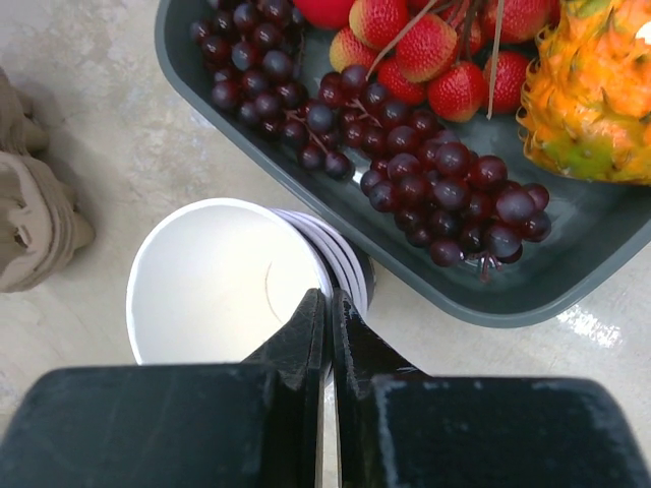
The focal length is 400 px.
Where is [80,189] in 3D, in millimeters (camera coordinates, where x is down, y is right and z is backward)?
(-59, -246, -386)

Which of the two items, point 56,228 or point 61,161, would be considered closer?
point 56,228

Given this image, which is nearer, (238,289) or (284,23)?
(238,289)

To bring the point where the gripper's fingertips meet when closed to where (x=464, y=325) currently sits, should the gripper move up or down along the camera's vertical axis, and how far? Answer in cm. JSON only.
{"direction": "down", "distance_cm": 3.9}

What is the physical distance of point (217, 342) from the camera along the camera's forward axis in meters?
0.187

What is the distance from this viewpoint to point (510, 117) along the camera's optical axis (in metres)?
0.283

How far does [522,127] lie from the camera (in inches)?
10.23

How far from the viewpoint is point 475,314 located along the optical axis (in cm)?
23.8

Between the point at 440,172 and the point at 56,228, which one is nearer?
the point at 440,172

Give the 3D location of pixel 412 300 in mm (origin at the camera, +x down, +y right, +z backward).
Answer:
(39, 61, -310)

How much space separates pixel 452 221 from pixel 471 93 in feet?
0.268

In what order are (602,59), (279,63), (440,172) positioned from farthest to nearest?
1. (279,63)
2. (440,172)
3. (602,59)

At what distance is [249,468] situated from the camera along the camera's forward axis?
3.1 centimetres

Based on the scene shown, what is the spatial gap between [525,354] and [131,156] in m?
0.376

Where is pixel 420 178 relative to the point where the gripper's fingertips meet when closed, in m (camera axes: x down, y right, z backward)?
(-0.061, 0.054, -0.091)

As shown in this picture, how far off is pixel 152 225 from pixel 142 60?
0.502ft

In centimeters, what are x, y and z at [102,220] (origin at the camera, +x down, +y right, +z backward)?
(-2.9, -22.1, -38.0)

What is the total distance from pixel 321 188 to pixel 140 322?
0.592ft

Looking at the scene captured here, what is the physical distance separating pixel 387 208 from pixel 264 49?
14.4 cm

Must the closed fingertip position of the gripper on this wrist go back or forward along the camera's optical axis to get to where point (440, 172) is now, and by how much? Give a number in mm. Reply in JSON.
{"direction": "forward", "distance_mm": 91}

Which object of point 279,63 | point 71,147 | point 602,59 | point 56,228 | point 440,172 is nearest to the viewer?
point 602,59

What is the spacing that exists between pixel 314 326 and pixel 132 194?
0.332 m

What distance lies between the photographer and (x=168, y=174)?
0.361 m

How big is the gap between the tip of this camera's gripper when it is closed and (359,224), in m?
0.135

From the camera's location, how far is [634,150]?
0.193 m

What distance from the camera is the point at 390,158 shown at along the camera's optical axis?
277 mm

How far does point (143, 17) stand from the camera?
0.366 meters
